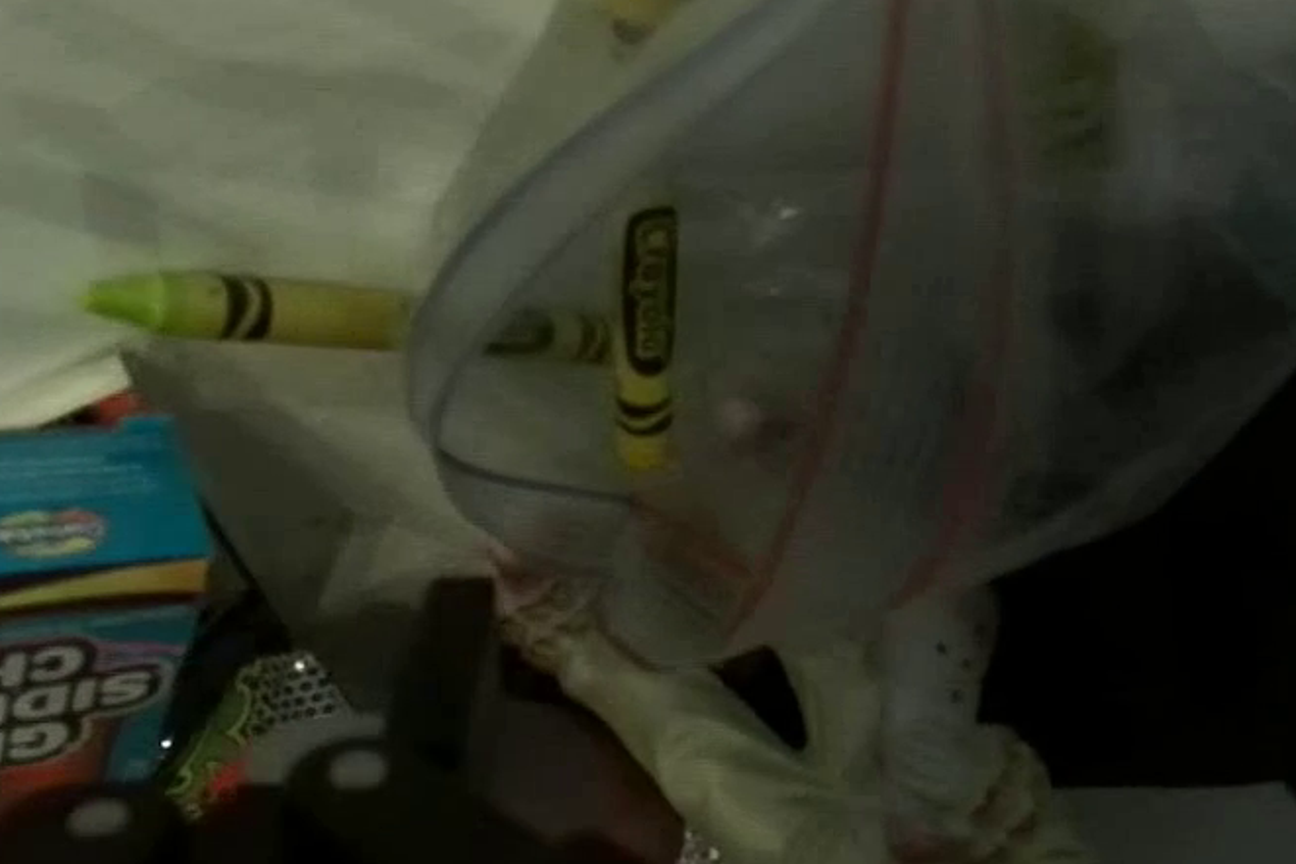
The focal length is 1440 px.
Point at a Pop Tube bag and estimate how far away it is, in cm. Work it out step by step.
Location: (1134, 132)
Endpoints: (533, 53), (1222, 445)
Apparent size = √((1222 - 533)² + (445 - 53)²) = 793 px
True size ≈ 10.3 cm
Depth = focal length × true size / apparent size = 1440 × 10.3 / 793 = 18.7 cm
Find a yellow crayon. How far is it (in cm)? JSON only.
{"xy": [646, 334], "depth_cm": 19.4}
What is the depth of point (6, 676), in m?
0.180
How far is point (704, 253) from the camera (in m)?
0.196
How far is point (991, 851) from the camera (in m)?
0.232
